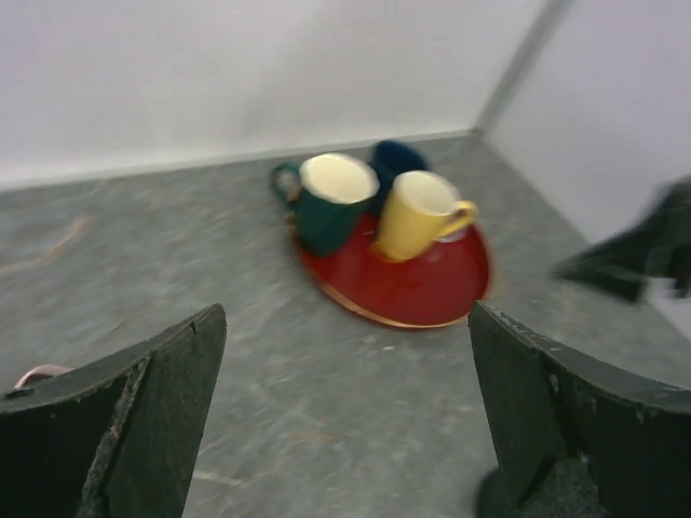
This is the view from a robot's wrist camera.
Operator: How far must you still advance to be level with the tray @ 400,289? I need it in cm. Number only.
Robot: 24.4
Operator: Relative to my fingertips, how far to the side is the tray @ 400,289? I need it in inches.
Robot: 2.6 right
